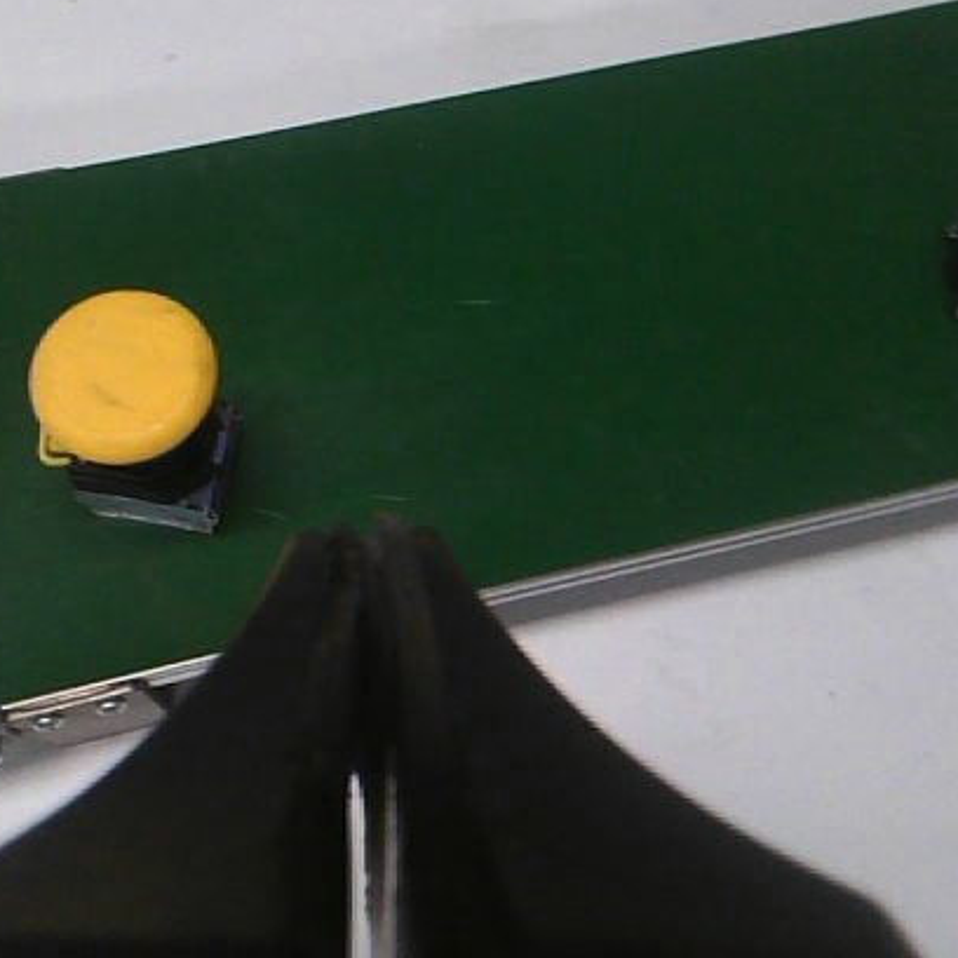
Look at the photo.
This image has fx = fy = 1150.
- Is the width of the yellow button at (127, 360) above 6 centimetres? True or false?
- False.
- What's the z-distance of the yellow button at (127, 360) from the camera?
- ~24.8 centimetres.
